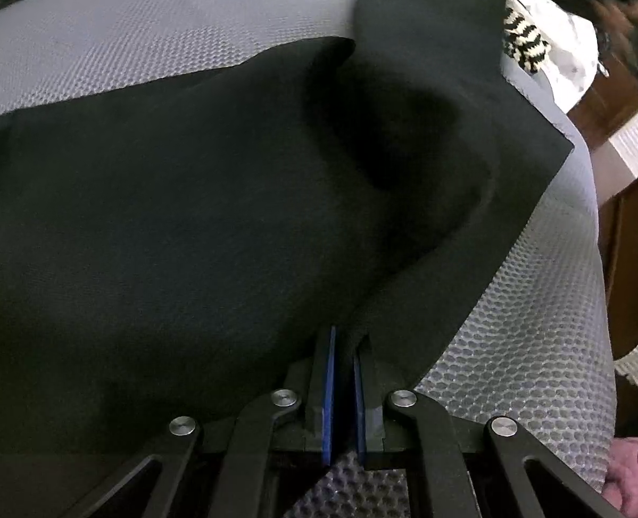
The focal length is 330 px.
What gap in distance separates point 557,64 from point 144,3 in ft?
4.04

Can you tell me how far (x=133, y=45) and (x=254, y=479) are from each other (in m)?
0.26

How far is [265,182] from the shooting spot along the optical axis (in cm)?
14.7

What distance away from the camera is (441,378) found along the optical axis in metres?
0.13

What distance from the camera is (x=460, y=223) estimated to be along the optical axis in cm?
15.5

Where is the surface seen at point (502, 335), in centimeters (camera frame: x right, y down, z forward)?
(9.2, 4.0, 14.5)

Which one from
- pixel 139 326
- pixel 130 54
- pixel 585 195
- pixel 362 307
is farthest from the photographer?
pixel 585 195

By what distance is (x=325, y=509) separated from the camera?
9.7 centimetres

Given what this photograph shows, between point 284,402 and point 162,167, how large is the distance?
0.11 meters

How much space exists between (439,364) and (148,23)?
0.31 metres

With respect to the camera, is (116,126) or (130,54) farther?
(130,54)

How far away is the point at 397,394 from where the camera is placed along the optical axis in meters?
0.08

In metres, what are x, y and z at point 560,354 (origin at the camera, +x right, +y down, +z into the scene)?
(0.120, 0.050, 0.127)

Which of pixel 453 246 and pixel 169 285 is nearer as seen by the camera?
pixel 169 285

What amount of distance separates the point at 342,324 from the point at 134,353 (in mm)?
82

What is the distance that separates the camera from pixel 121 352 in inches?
4.00

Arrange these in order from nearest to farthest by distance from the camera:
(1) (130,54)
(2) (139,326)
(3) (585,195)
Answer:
1. (2) (139,326)
2. (1) (130,54)
3. (3) (585,195)

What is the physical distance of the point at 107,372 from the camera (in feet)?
0.32

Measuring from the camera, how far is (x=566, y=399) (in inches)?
4.26

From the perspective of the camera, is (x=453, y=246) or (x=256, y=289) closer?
(x=256, y=289)

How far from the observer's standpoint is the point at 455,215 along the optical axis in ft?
0.51

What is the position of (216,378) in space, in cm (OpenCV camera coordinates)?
(-3.7, 4.3, 10.8)

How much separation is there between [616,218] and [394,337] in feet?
7.35
